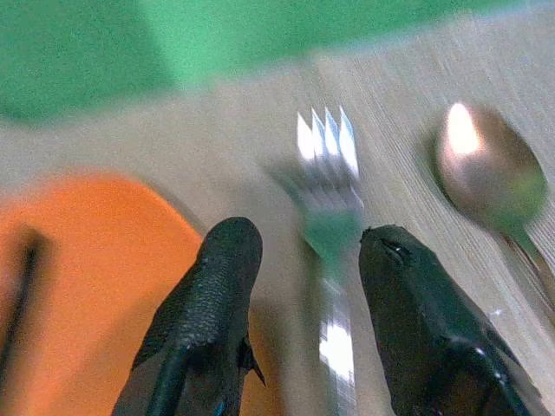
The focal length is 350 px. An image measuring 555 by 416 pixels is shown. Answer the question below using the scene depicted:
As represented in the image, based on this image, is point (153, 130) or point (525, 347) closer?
point (525, 347)

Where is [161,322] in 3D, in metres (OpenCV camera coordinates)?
(-0.022, 0.021, 0.065)

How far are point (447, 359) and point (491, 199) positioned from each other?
111 mm

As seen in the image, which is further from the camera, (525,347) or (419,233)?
(419,233)

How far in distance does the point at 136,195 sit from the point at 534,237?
0.183m

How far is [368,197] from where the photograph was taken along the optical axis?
16.9 cm

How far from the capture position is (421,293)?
68 millimetres

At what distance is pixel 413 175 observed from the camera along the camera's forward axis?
172 millimetres

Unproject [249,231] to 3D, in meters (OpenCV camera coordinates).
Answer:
(-0.008, 0.007, 0.092)

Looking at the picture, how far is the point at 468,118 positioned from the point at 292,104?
0.099 meters

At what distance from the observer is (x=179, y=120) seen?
229 millimetres

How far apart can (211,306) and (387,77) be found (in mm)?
198

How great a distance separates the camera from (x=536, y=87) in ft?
0.635

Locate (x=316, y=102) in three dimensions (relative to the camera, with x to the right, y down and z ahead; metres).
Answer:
(0.022, -0.063, 0.215)

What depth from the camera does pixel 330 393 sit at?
12.4cm

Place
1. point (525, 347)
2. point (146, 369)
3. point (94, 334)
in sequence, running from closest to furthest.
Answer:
point (146, 369) → point (525, 347) → point (94, 334)

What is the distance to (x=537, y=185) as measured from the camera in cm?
15.5

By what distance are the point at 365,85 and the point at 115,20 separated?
14.8 cm

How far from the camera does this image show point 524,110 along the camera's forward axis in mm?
186

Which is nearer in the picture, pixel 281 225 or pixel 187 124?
pixel 281 225

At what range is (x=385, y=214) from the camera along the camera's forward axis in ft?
0.532

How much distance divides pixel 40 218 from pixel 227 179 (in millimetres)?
100

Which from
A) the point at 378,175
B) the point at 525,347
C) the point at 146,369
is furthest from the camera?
the point at 378,175
